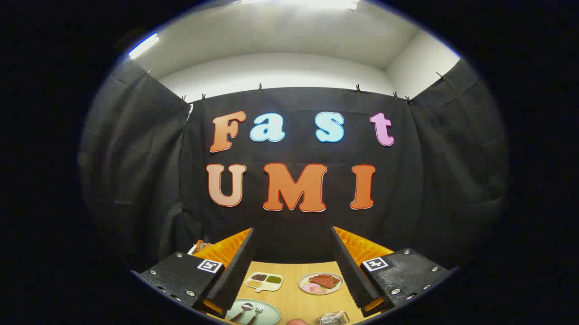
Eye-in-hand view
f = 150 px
distance from camera to the spot at pixel [177, 181] in centimeters? A rough figure will do. Tell me briefly. 80 centimeters or so.
how far is it the spot at pixel [359, 90] to the spot at pixel [324, 143]
(in centimeters) A rough figure will do. Tell me briefly. ~63 centimeters
The spot at pixel [297, 209]: less than 30 centimeters from camera? Answer yes or no. no
